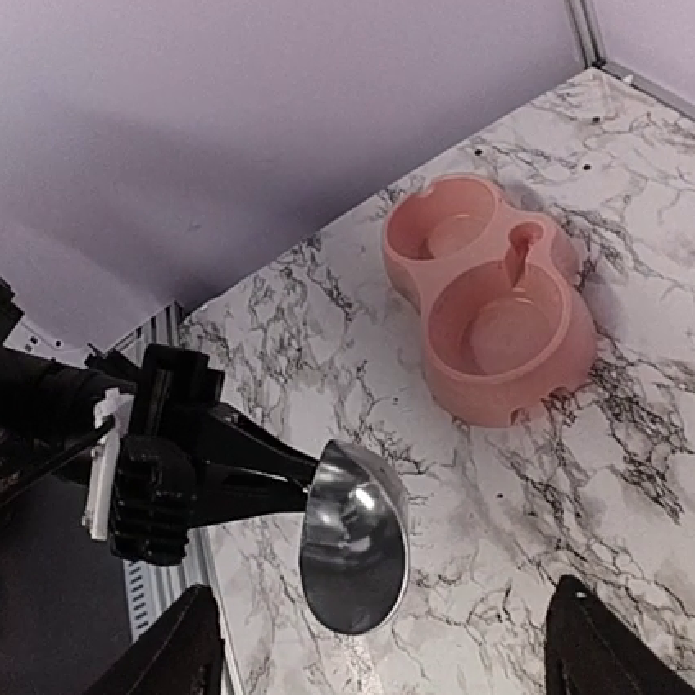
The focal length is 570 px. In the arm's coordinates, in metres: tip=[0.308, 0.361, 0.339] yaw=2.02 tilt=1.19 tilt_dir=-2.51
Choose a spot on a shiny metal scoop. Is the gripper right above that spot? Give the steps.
Shiny metal scoop: pixel (353, 538)
Spot straight below the gripper: (572, 679)
Error right in the picture ~ -0.068 m
Error up in the picture ~ 0.063 m
Picture right, in the arm's axes = (cos(yaw), sin(yaw)) = (cos(2.02), sin(2.02)) = (-0.434, 0.901)
Picture up, in the arm's axes = (-sin(yaw), cos(yaw)) = (-0.901, -0.434)
Move = error right * picture right + error up * picture up = -0.068 * (-0.434, 0.901) + 0.063 * (-0.901, -0.434) = (-0.027, -0.089) m
Target = tip + move = (0.308, 0.361) + (-0.027, -0.089) = (0.281, 0.272) m
Length of the move = sqrt((-0.027)**2 + (-0.089)**2) = 0.093 m
Lined up (within 0.02 m)? 0.093 >= 0.02, so no
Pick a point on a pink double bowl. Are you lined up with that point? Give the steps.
Pink double bowl: pixel (484, 268)
Spot straight below the gripper: (572, 679)
Error right in the picture ~ -0.012 m
Error up in the picture ~ 0.355 m
Picture right, in the arm's axes = (cos(yaw), sin(yaw)) = (cos(2.02), sin(2.02)) = (-0.434, 0.901)
Picture up, in the arm's axes = (-sin(yaw), cos(yaw)) = (-0.901, -0.434)
Move = error right * picture right + error up * picture up = -0.012 * (-0.434, 0.901) + 0.355 * (-0.901, -0.434) = (-0.315, -0.165) m
Target = tip + move = (0.308, 0.361) + (-0.315, -0.165) = (-0.007, 0.196) m
Length of the move = sqrt((-0.315)**2 + (-0.165)**2) = 0.356 m
Lined up (within 0.02 m)? 0.356 >= 0.02, so no
